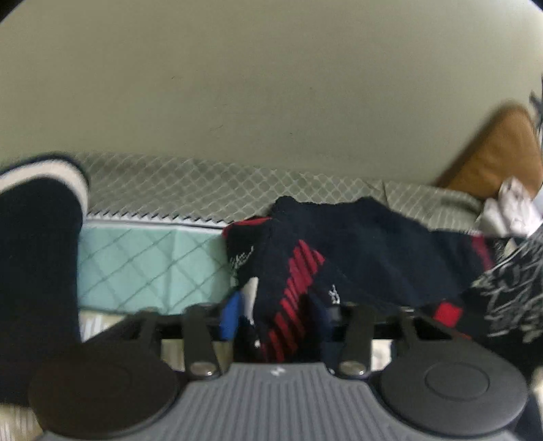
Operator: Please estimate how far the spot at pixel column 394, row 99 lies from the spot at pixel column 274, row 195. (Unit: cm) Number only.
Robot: 15.9
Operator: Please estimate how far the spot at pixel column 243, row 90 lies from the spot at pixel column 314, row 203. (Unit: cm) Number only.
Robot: 11.9
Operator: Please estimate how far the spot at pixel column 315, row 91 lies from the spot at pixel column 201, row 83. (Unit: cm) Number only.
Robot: 10.1
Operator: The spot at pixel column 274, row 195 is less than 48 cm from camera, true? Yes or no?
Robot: yes
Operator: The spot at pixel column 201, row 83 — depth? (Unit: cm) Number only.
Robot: 18.9
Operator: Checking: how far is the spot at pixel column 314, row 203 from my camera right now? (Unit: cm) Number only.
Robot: 22.9
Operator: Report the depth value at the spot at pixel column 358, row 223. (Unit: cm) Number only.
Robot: 21.8
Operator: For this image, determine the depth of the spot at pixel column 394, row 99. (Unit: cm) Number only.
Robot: 21.8
